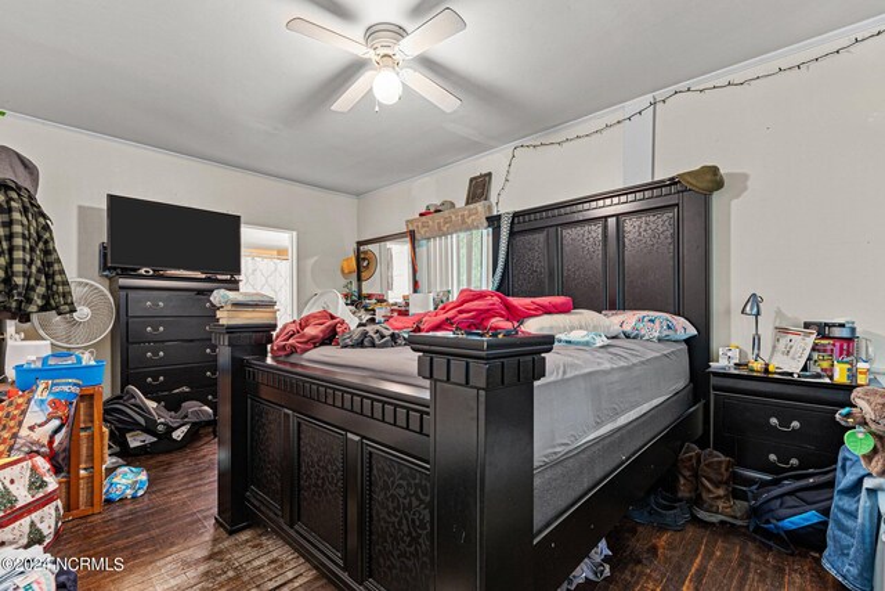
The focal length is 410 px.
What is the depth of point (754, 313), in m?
2.38
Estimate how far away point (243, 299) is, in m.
1.97
